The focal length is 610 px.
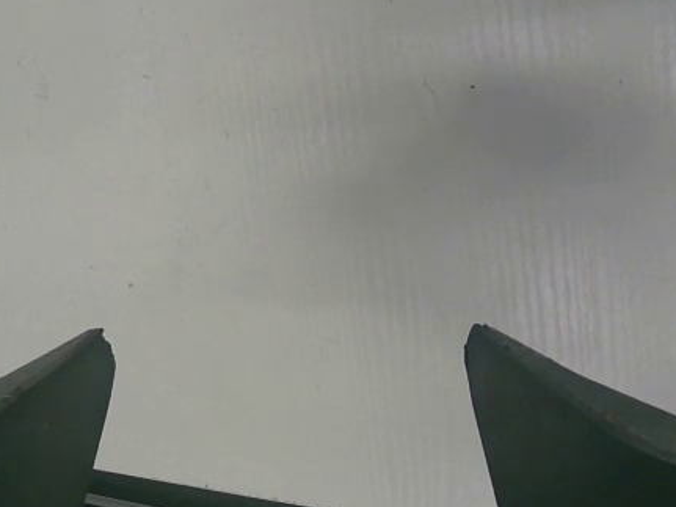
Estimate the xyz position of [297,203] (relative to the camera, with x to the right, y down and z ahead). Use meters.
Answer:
(-0.018, -0.022, 0.264)

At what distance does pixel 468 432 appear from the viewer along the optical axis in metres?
0.27

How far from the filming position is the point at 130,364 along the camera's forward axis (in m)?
0.33

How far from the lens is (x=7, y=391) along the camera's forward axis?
9.8 cm

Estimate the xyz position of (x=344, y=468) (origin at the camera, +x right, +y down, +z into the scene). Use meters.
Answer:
(0.003, 0.105, 0.296)

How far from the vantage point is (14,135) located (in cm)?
31.6

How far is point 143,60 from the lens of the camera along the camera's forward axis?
0.27 metres

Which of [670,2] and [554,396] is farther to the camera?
[670,2]

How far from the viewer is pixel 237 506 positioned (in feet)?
1.09

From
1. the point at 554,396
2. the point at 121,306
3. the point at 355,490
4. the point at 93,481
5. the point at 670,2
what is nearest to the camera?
the point at 554,396

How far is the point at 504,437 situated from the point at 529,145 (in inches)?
5.04

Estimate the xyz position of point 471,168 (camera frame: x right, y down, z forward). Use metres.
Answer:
(0.049, -0.031, 0.233)

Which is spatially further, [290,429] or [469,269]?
[290,429]

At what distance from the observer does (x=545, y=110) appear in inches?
8.57

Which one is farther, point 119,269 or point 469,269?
point 119,269

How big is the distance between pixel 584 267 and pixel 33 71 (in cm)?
26.9

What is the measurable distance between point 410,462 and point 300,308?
3.42 inches

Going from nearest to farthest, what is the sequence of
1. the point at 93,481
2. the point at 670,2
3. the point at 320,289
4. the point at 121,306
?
1. the point at 670,2
2. the point at 320,289
3. the point at 121,306
4. the point at 93,481

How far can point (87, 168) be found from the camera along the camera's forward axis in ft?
0.99

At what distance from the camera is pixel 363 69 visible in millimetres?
237

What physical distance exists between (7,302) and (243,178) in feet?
0.63

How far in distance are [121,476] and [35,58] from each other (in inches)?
9.68

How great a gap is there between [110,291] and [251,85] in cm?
14.2
